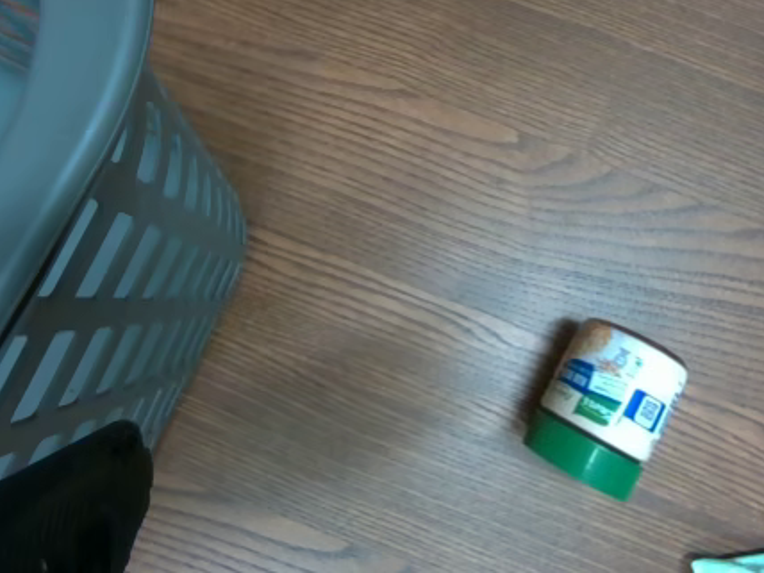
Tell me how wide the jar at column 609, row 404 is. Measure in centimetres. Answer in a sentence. From the image, the width of the jar at column 609, row 404 is estimated at 6.3 cm.
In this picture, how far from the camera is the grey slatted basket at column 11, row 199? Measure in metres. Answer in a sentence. The depth of the grey slatted basket at column 11, row 199 is 0.096 m.
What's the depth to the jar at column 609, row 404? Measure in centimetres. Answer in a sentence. From where the picture was taken, the jar at column 609, row 404 is about 30.8 cm away.
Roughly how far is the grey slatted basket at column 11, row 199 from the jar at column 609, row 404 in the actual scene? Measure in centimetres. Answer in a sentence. The Euclidean distance from the grey slatted basket at column 11, row 199 to the jar at column 609, row 404 measures 28.1 cm.
